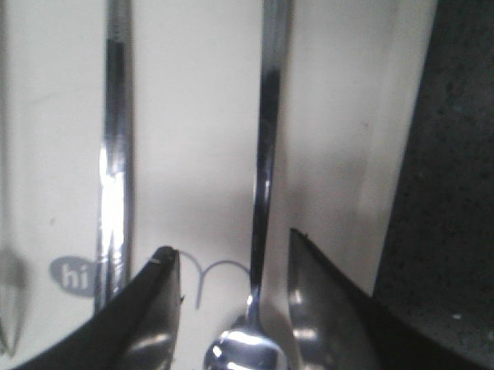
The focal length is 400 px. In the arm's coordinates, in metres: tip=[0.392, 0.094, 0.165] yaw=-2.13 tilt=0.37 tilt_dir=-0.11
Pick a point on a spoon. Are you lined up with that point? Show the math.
Spoon: at (244, 347)
Going straight down, the gripper lands at: (256, 239)
Error right in the picture ≈ -0.007 m
Error up in the picture ≈ -0.044 m
Picture right, in the arm's axes = (cos(yaw), sin(yaw)) = (cos(-2.13), sin(-2.13)) = (-0.531, -0.848)
Picture up, in the arm's axes = (-sin(yaw), cos(yaw)) = (0.848, -0.531)
Move = error right × picture right + error up × picture up = -0.007 × (-0.531, -0.848) + (-0.044) × (0.848, -0.531) = (-0.034, 0.029) m
Goal = tip + move = (0.392, 0.094) + (-0.034, 0.029) = (0.358, 0.123) m
Distance to move = √((-0.034)² + 0.029²) = 0.045 m
Lined up (within 0.02 m)? 0.045 ≥ 0.02, so no
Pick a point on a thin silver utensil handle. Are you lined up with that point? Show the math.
Thin silver utensil handle: at (114, 232)
Going straight down, the gripper lands at: (256, 239)
Error right in the picture ≈ -0.063 m
Error up in the picture ≈ 0.002 m
Picture right, in the arm's axes = (cos(yaw), sin(yaw)) = (cos(-2.13), sin(-2.13)) = (-0.531, -0.848)
Picture up, in the arm's axes = (-sin(yaw), cos(yaw)) = (0.848, -0.531)
Move = error right × picture right + error up × picture up = -0.063 × (-0.531, -0.848) + 0.002 × (0.848, -0.531) = (0.035, 0.052) m
Goal = tip + move = (0.392, 0.094) + (0.035, 0.052) = (0.427, 0.146) m
Distance to move = √(0.035² + 0.052²) = 0.063 m
Lined up (within 0.02 m)? 0.063 ≥ 0.02, so no
